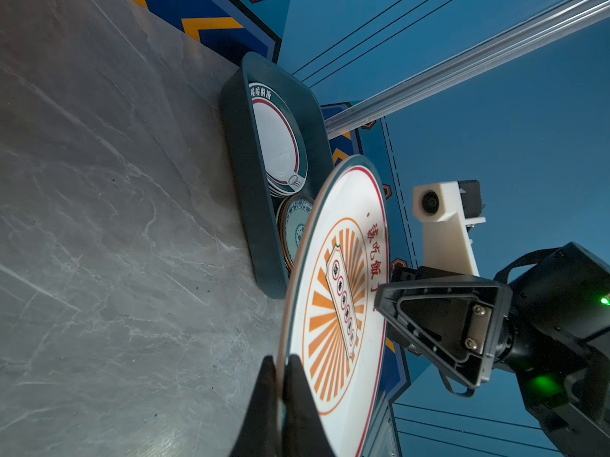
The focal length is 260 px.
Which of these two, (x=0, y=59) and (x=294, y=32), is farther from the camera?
(x=294, y=32)

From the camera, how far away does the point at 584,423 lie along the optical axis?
219 millimetres

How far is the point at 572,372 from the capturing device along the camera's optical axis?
22.9 centimetres

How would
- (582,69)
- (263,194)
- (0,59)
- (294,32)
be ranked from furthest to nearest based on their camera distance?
(582,69) > (294,32) > (263,194) > (0,59)

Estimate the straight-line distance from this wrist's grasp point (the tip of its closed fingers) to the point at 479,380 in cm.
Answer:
14.9

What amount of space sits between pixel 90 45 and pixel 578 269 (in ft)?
1.54

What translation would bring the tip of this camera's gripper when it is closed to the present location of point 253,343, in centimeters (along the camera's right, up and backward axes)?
(-6.5, -10.3, -26.5)

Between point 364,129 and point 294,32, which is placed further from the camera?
point 364,129

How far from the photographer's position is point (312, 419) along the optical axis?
65mm

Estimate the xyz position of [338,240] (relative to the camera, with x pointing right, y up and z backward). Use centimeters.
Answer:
(1.8, -0.6, -15.0)

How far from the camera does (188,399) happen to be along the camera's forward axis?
0.27 meters

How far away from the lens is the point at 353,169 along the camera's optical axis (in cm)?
14.5

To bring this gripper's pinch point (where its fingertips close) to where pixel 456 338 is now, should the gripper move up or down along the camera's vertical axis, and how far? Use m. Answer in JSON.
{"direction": "down", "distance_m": 0.020}

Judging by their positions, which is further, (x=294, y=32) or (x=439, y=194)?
(x=294, y=32)

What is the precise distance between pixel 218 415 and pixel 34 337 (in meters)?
0.20

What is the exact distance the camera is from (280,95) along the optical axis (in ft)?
1.56

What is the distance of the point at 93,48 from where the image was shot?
0.782ft

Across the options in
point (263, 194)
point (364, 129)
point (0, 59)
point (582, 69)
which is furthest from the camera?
point (364, 129)

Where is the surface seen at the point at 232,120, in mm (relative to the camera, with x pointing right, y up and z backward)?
(-106, 146, -358)

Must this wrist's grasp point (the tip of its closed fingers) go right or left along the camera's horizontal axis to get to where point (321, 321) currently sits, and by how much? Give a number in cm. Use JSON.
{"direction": "right", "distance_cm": 1.8}

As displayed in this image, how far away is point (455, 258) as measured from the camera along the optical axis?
0.23 metres

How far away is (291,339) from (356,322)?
10.4cm

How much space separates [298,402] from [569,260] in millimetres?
258

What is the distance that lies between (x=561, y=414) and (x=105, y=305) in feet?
1.27

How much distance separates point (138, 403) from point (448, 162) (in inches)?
28.48

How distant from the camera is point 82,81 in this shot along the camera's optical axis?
8.90 inches

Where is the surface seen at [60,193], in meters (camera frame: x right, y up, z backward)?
(-0.209, 0.028, -0.200)
